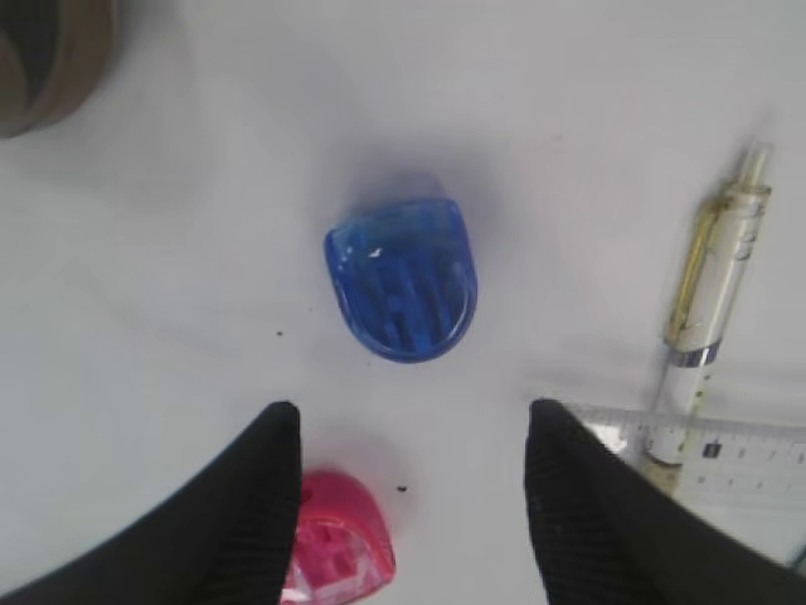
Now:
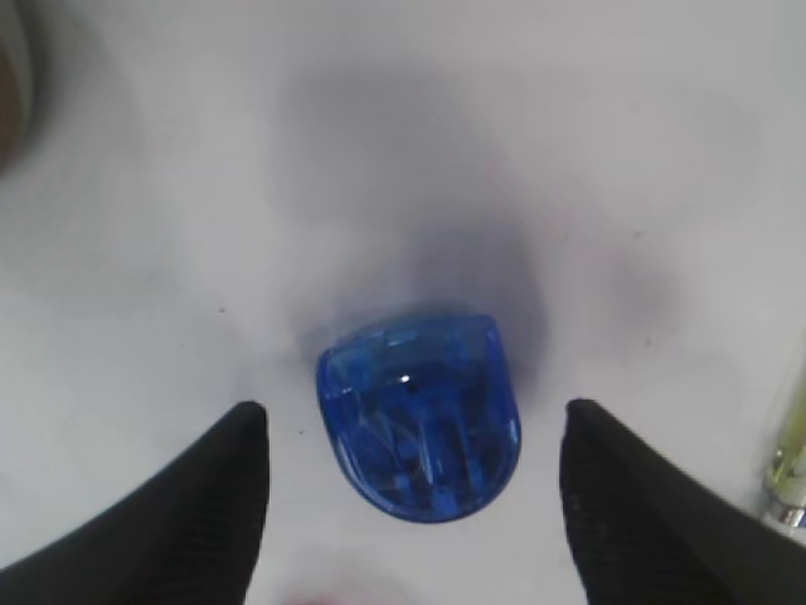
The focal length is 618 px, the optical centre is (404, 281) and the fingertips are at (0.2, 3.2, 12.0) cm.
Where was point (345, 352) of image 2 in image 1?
[345, 230]
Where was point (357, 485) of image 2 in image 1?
[357, 334]
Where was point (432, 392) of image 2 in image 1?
[412, 255]
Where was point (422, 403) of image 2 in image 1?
[404, 265]
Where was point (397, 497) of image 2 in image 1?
[387, 340]
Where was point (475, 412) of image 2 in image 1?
[443, 270]
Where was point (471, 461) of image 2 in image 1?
[441, 309]
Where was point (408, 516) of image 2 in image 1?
[395, 355]
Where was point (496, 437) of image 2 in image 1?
[460, 289]
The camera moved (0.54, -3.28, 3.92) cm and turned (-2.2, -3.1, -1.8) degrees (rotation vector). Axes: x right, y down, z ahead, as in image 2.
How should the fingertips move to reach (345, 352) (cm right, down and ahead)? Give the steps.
Same point in image 1: (345, 230)
Lens distortion: small
Without the rotation = (345, 230) rotated by (2.2, 3.1, 1.8) degrees = (380, 205)
Parallax in y = 205 - 352 = -147 px
Pixels from centre = 205 - 281 = -76 px
Depth = (focal length * move down - pixels from centre * move ahead) / parallax = (618 * (-3.28) - (-76) * 3.92) / (-147) = (-2027.04 - (-297.92)) / (-147) = -1729.12 / (-147) = 11.8 cm
Right of the camera = (x - centre x) * depth / focal length = (345 - 404) * 11.8 / 618 = -1.1 cm
Down from the camera = (y - centre y) * depth / focal length = (352 - 281) * 11.8 / 618 = 1.4 cm
From the fingertips = (right, down, depth) - fingertips = (-1.1, 1.4, 11.8) - (0.2, 3.2, 12.0) = (-1.3, -1.8, -0.2) cm
Between the fingers? maybe
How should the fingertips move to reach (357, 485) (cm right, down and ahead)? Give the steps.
Same point in image 1: (357, 334)
Lens distortion: small
Without the rotation = (357, 334) rotated by (2.2, 3.1, 1.8) degrees = (389, 309)
Parallax in y = 309 - 485 = -176 px
Pixels from centre = 309 - 281 = 28 px
Depth = (focal length * move down - pixels from centre * move ahead) / parallax = (618 * (-3.28) - 28 * 3.92) / (-176) = (-2027.04 - 109.76) / (-176) = -2136.8 / (-176) = 12.1 cm
Right of the camera = (x - centre x) * depth / focal length = (357 - 404) * 12.1 / 618 = -0.9 cm
Down from the camera = (y - centre y) * depth / focal length = (485 - 281) * 12.1 / 618 = 4.0 cm
From the fingertips = (right, down, depth) - fingertips = (-0.9, 4.0, 12.1) - (0.2, 3.2, 12.0) = (-1.1, 0.8, 0.1) cm
Between the fingers? yes
